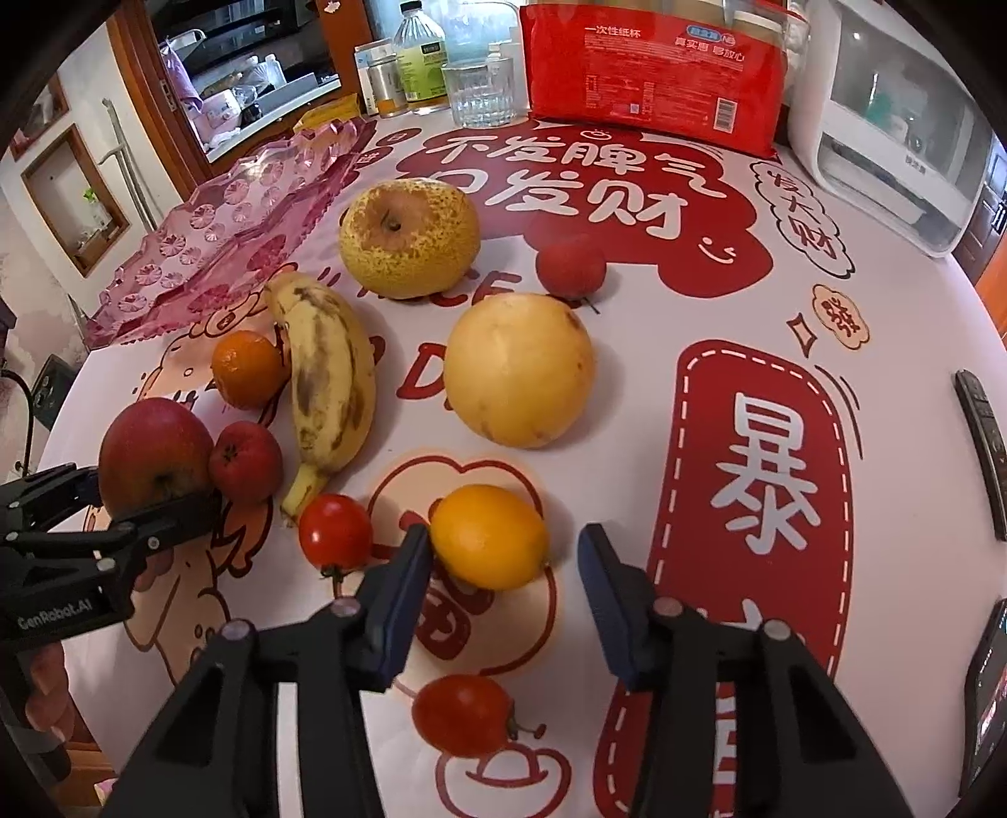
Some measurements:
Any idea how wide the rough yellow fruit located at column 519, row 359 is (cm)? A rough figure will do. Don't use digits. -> five centimetres
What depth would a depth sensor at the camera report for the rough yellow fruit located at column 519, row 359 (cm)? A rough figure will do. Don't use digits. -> eleven centimetres
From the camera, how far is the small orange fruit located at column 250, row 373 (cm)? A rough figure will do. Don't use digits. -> fifteen centimetres
